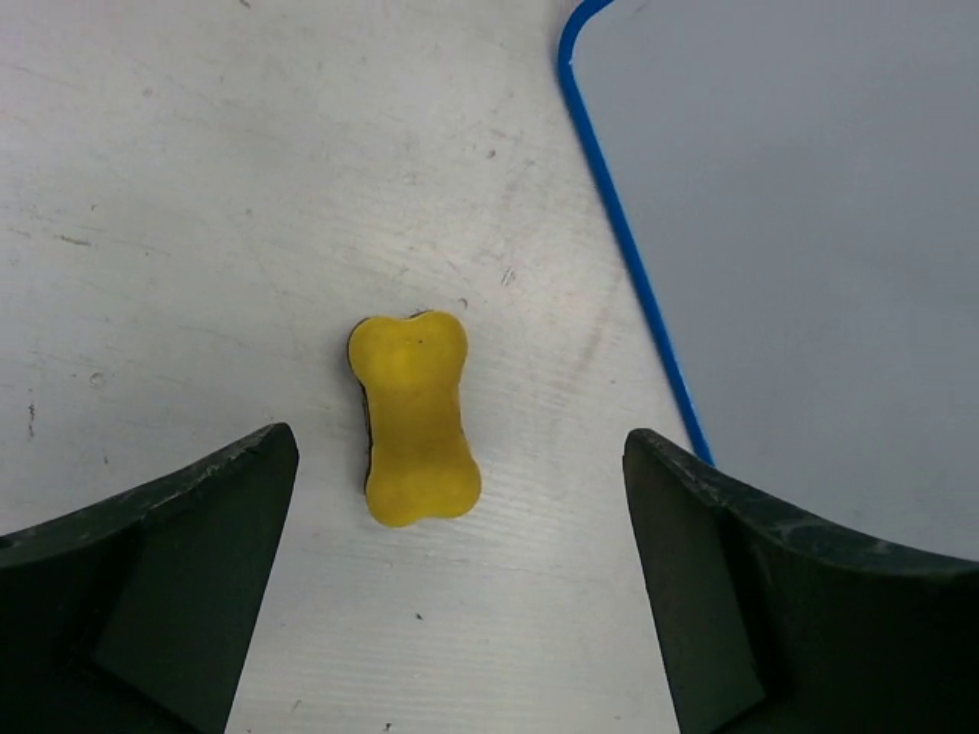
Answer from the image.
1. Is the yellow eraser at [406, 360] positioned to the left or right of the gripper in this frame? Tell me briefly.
The answer is left.
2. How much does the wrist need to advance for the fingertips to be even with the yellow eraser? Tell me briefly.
4.8 cm ahead.
